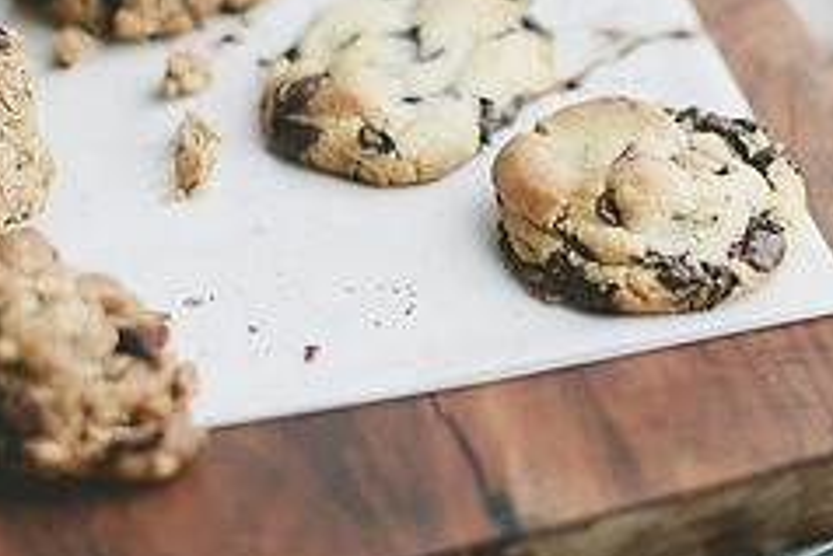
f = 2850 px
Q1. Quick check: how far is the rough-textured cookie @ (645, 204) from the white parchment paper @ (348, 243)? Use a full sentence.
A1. The distance separating the rough-textured cookie @ (645, 204) and the white parchment paper @ (348, 243) is roughly 8 centimetres.

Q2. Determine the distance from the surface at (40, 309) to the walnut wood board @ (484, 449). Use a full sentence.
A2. A straight line from the surface at (40, 309) to the walnut wood board @ (484, 449) would be 12 centimetres long.

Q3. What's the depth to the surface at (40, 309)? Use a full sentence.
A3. Seen from the camera, the surface at (40, 309) lies at a depth of 73 centimetres.

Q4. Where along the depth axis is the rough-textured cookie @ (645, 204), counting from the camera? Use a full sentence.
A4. The z-distance from the camera to the rough-textured cookie @ (645, 204) is 77 centimetres.

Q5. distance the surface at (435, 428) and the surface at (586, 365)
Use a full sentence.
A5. The estimated distance from the surface at (586, 365) to the surface at (435, 428) is 5 centimetres.

